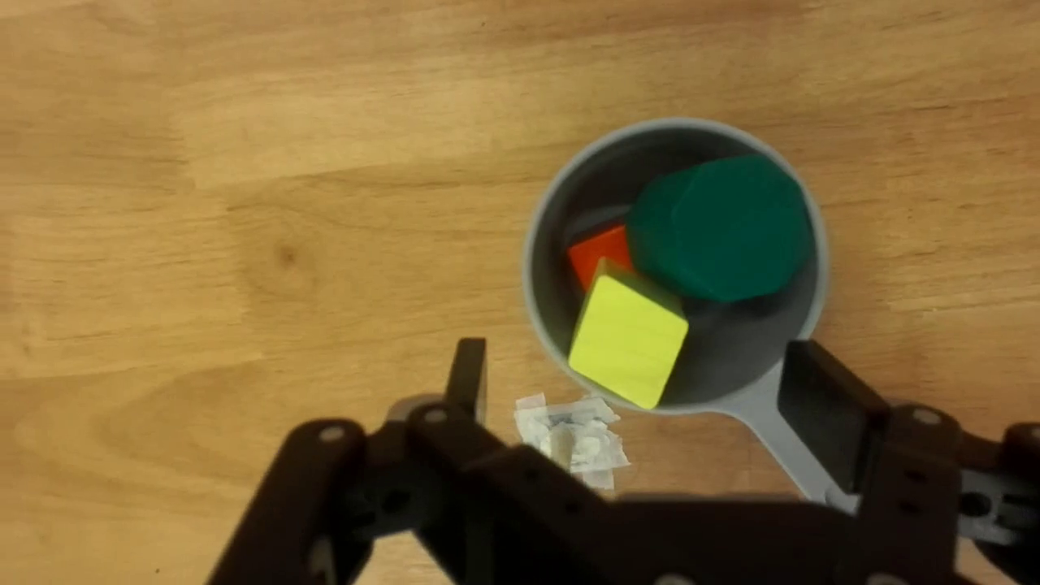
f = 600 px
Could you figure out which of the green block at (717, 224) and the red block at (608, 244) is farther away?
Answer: the red block
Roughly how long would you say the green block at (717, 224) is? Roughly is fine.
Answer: 5 centimeters
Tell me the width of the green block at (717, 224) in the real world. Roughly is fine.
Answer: 4 centimeters
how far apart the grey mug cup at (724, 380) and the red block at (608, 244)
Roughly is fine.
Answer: 6 centimeters
